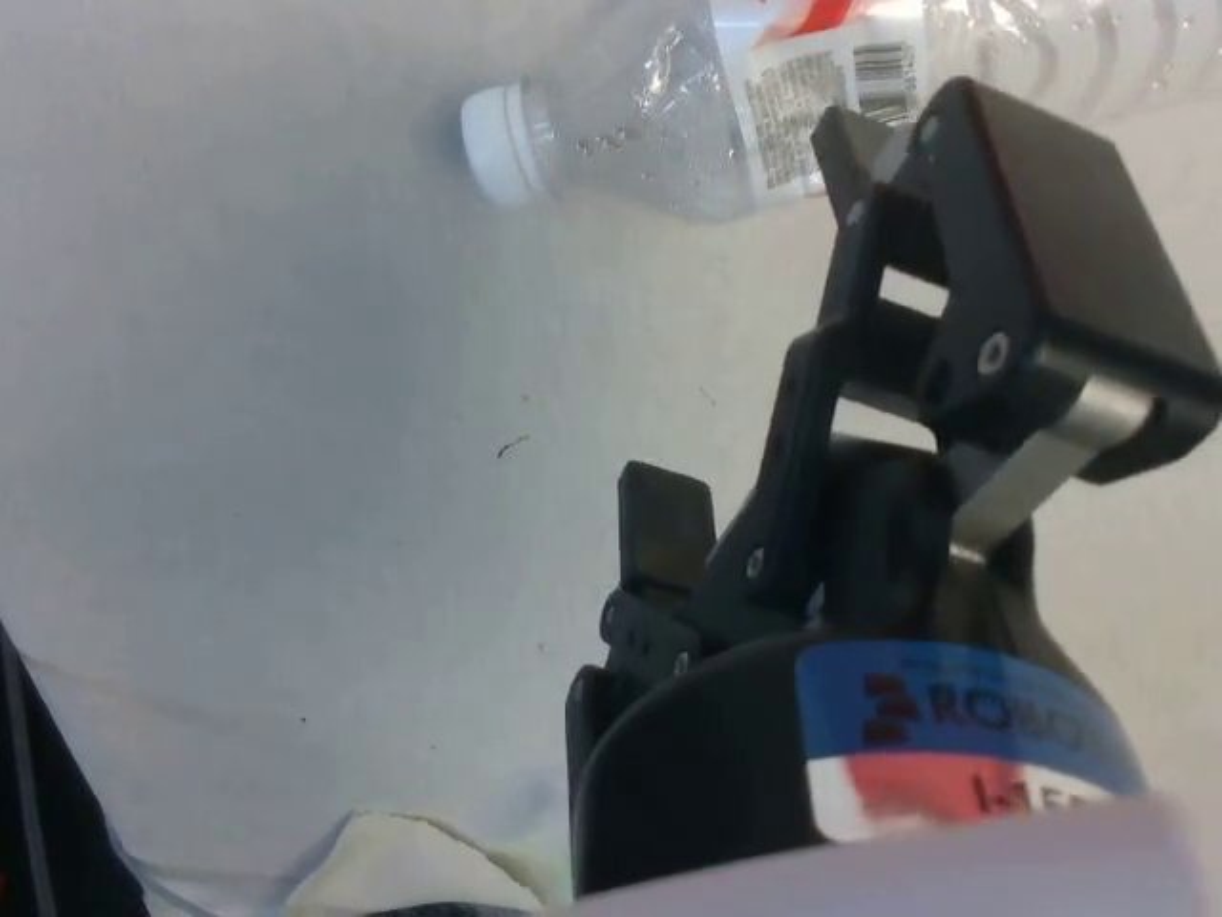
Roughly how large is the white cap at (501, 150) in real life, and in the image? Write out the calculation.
Actual size ≈ 3.2 cm
Edge pixels: (487, 88), (514, 205)
Size in the image = √((514 - 487)² + (205 - 88)²) = 120 px
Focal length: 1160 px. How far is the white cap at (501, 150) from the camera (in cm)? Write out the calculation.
Distance from the camera = focal length · actual size / size in the image = 1160 · 3.2 / 120 = 30.9 cm
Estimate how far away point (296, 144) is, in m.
0.36
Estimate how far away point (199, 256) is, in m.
0.39
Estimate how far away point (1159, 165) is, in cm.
36.7
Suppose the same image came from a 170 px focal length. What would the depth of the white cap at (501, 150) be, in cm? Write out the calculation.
Distance from the camera = focal length · actual size / size in the image = 170 · 3.2 / 120 = 4.5 cm
